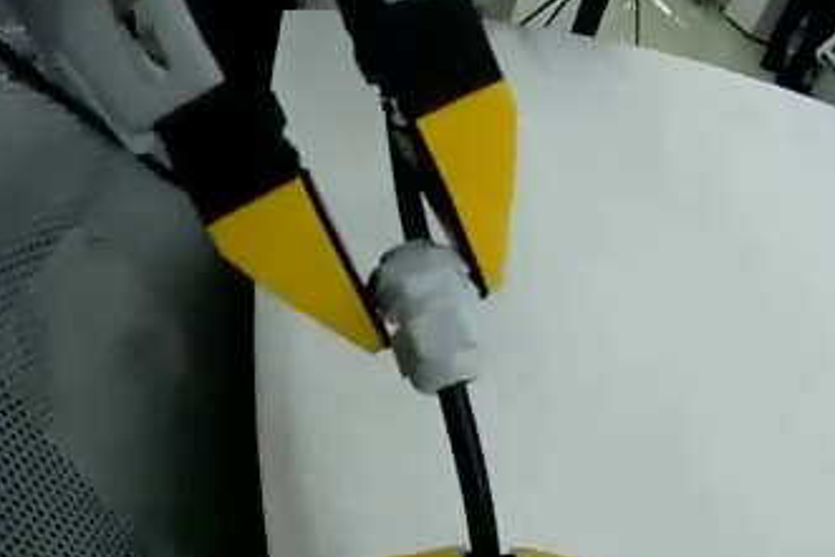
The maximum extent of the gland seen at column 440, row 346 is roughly 32 mm.
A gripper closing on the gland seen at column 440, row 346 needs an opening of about 19 mm.
